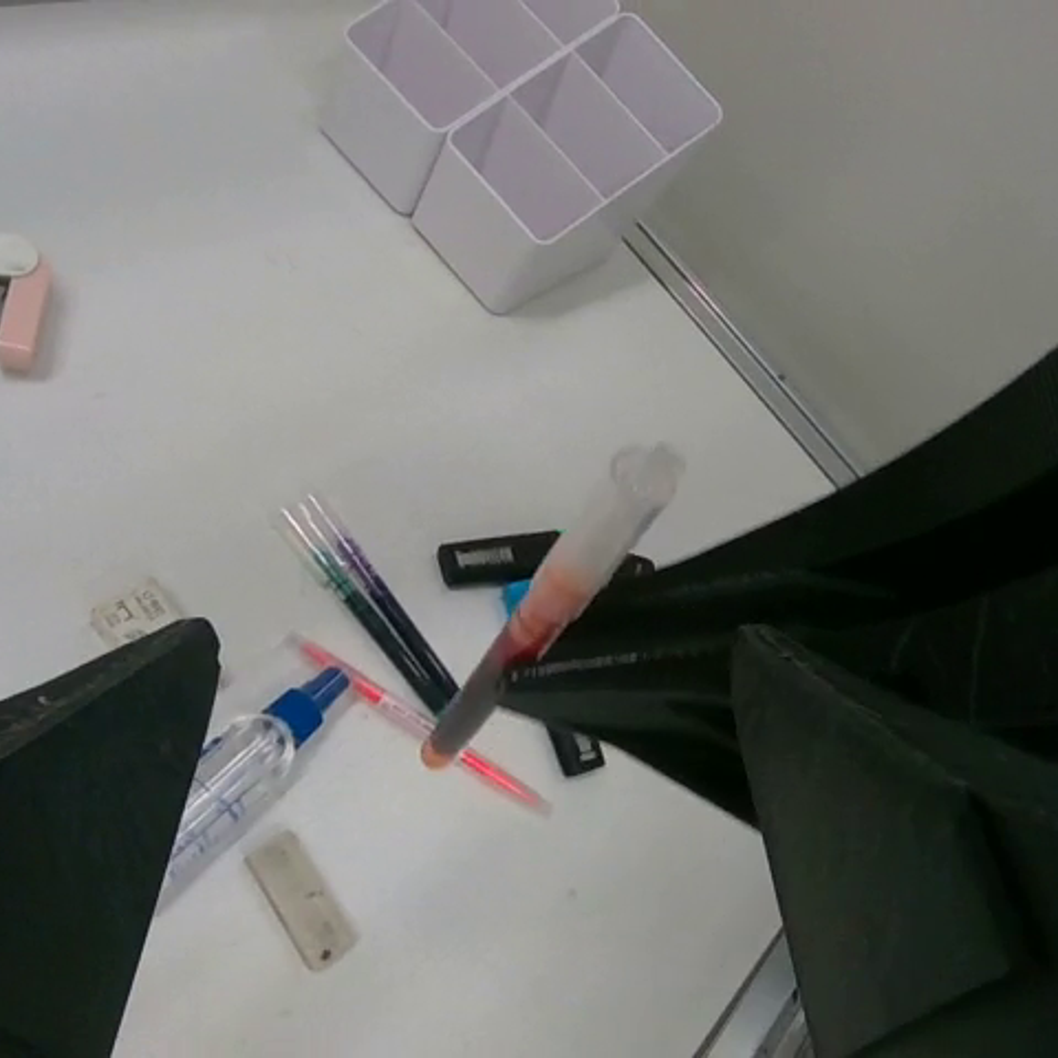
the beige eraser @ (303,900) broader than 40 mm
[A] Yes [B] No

B

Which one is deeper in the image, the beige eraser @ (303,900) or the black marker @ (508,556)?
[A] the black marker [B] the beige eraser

A

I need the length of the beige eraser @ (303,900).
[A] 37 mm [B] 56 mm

B

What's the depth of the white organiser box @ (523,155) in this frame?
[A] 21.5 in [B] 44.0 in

A

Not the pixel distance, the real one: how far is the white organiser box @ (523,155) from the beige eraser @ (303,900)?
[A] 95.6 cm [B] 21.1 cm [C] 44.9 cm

C

